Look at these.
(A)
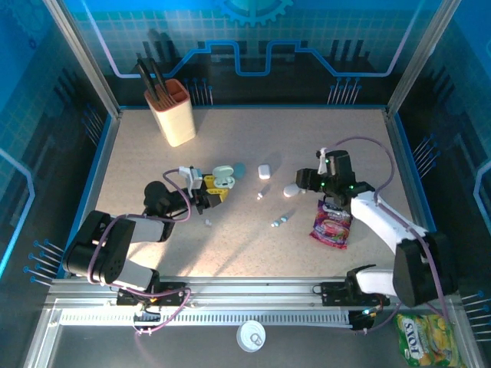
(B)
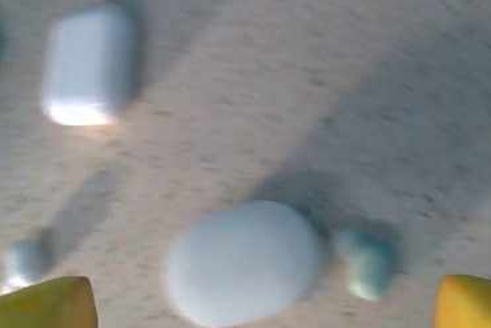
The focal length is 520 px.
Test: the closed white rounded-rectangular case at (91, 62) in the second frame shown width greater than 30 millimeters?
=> Yes
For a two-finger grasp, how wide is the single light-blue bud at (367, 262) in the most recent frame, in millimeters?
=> ~19 millimeters
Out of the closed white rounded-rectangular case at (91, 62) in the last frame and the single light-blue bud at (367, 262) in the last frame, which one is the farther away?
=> The closed white rounded-rectangular case
